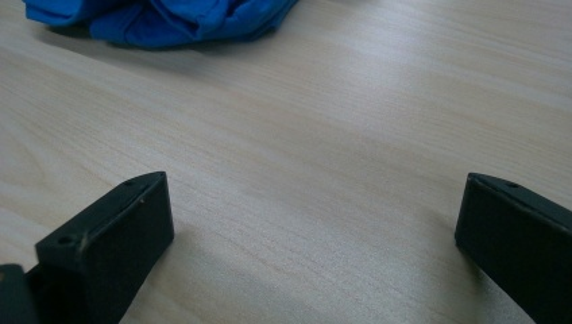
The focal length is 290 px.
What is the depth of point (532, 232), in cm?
6.1
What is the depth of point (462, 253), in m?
0.093
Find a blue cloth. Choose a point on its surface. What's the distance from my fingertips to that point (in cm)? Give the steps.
Where the fingertips would meet: pixel (308, 179), depth ≈ 11.2 cm
Blue cloth: pixel (162, 19), depth ≈ 14.6 cm
Forward = object depth − fingertip depth = 14.6 − 11.2 = 3.4 cm
Right of the fingertips ≈ -7.0 cm
Down from the fingertips ≈ -7.8 cm
Distance = √(forward² + right² + down²) = √(3.4² + (-7.0)² + (-7.8)²) = 11.0 cm
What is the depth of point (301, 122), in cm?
12.5
